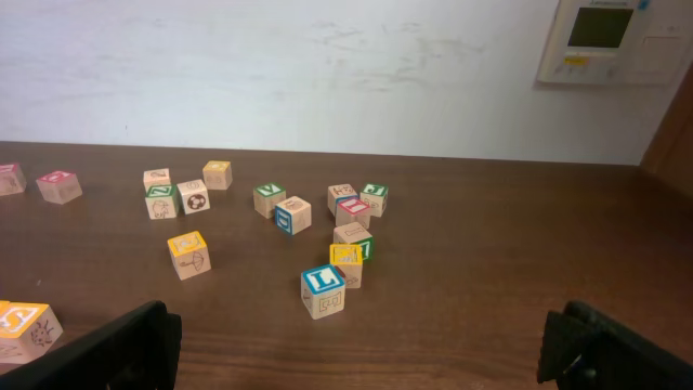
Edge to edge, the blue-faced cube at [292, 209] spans 4.6 cm.
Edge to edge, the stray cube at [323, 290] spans 4.1 cm.
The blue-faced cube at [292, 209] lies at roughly 40.1 cm from the camera.
